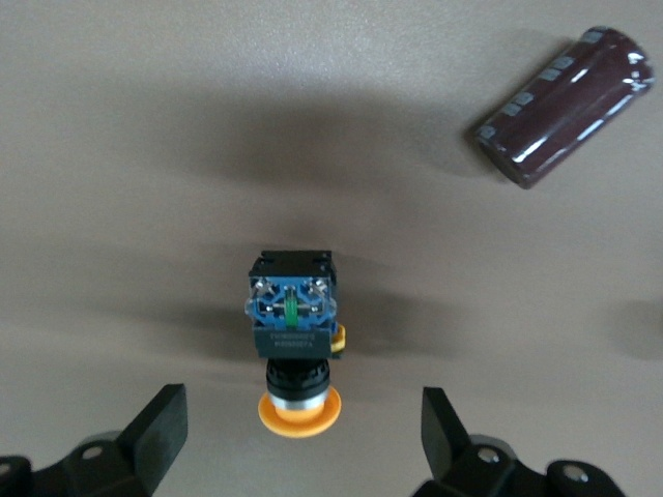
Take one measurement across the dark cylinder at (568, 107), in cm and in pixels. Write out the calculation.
Real size ≈ 2.9 cm
Opposite edges: (539, 72), (592, 135)
Size in the image = √((592 − 539)² + (135 − 72)²) = 82 px
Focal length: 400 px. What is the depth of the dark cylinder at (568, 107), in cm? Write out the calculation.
Distance = focal length × real size / size in the image = 400 × 2.9 / 82 = 14.1 cm
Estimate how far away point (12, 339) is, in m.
0.199
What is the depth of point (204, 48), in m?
0.150
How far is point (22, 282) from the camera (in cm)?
18.7
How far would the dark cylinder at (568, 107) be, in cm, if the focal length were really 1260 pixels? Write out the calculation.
Distance = focal length × real size / size in the image = 1260 × 2.9 / 82 = 44.6 cm
